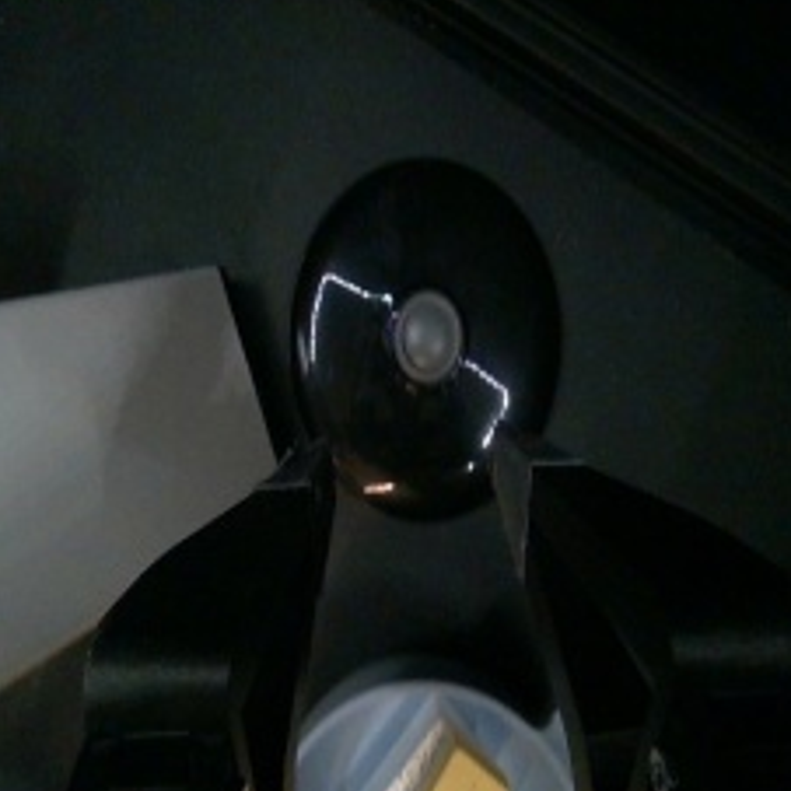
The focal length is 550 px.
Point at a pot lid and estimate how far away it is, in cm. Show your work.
Location: (425, 334)
Opposite edges: (295, 337), (558, 337)
Apparent size = 558 - 295 = 263 px
Physical size ≈ 12.0 cm
Depth = focal length · physical size / apparent size = 550 · 12.0 / 263 = 25.1 cm
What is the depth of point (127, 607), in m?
0.076
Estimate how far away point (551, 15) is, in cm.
25.1
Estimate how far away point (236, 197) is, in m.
0.266
